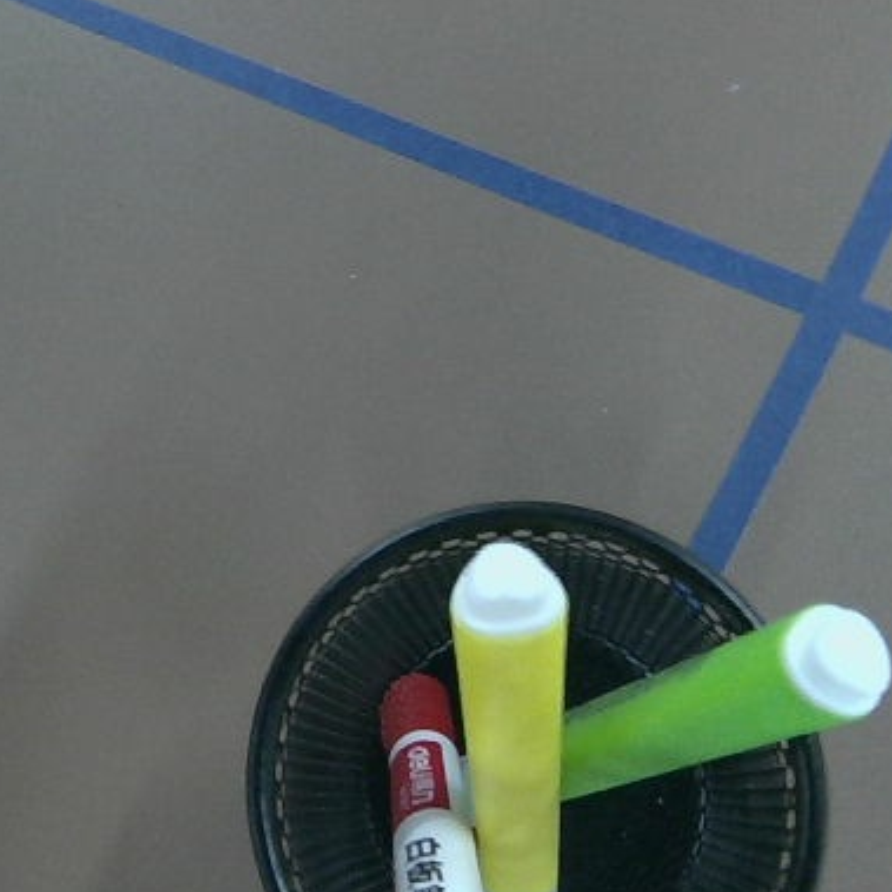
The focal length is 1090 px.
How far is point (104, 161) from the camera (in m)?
0.334
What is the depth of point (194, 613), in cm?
29.1
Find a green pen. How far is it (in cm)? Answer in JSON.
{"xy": [808, 671], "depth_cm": 14.3}
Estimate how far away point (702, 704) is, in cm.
15.9
